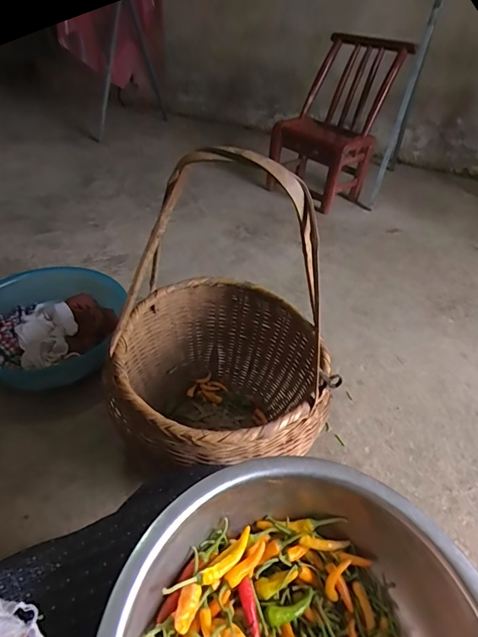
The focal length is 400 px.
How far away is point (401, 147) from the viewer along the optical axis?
7.135 ft

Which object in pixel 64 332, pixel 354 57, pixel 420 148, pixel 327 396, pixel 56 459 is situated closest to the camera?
pixel 327 396

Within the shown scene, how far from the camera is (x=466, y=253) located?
1.520m

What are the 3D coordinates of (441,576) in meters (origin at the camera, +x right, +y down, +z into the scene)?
(0.203, 0.258, 0.398)

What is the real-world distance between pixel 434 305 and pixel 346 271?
0.990 feet

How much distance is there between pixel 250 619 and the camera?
1.243 feet

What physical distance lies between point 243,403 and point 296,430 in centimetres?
31.4

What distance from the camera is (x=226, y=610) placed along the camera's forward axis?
0.381m

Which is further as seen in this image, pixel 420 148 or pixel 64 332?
pixel 420 148

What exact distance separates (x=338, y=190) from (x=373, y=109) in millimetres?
320

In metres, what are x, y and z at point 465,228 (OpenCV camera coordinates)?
(0.940, -0.377, 1.657)

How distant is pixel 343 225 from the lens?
1.578 metres

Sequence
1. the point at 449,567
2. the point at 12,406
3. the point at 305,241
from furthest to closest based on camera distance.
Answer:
the point at 12,406
the point at 305,241
the point at 449,567

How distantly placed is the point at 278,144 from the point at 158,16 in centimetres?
65.6

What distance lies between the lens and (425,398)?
1.000 meters

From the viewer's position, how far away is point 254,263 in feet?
4.638

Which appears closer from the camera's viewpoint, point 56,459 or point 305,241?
point 305,241

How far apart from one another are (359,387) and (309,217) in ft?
2.096

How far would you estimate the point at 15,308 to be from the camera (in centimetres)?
103.1

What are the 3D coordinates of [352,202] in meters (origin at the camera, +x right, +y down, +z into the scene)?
(0.481, -0.495, 1.695)

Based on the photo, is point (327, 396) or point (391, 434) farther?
point (391, 434)

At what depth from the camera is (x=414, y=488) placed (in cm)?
81.4

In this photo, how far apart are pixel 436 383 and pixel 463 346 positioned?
0.615ft
